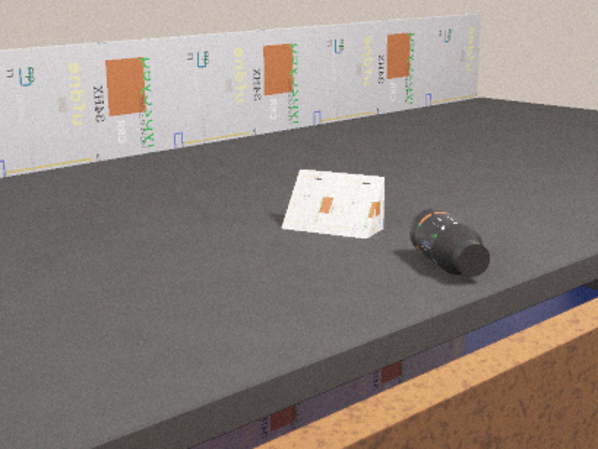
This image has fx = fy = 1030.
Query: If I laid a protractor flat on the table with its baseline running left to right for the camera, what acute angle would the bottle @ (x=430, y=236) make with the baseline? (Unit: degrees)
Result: ~76°
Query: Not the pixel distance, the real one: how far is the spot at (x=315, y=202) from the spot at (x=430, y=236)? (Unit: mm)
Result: ~189 mm
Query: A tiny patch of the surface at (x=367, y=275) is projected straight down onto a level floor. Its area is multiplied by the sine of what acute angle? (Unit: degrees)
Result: ~90°
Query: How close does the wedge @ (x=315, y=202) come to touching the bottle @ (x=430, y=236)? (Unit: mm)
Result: ~73 mm
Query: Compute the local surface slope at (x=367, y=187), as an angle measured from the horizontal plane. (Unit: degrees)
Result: ~50°
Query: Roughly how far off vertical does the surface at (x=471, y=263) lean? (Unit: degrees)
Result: ~0°
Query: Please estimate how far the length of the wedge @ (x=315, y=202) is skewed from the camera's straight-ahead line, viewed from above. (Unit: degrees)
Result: ~63°
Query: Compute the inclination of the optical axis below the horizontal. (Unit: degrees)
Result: ~15°
